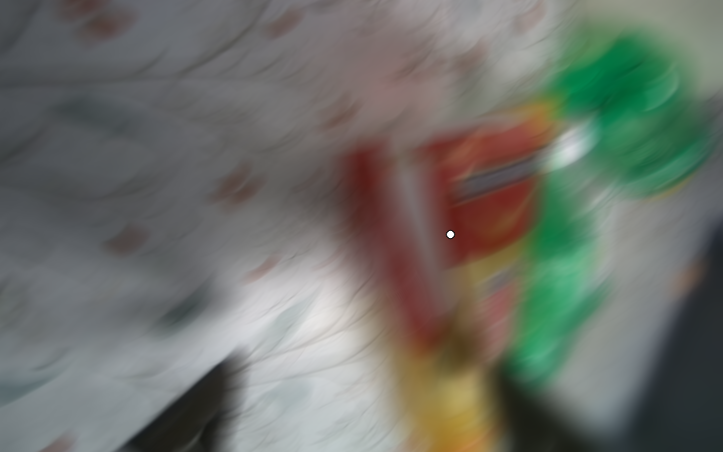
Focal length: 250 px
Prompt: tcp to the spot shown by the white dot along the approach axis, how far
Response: 0.7 cm

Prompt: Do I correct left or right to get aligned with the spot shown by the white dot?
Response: Right

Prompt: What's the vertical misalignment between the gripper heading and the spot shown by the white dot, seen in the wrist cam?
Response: Up by 5.1 cm

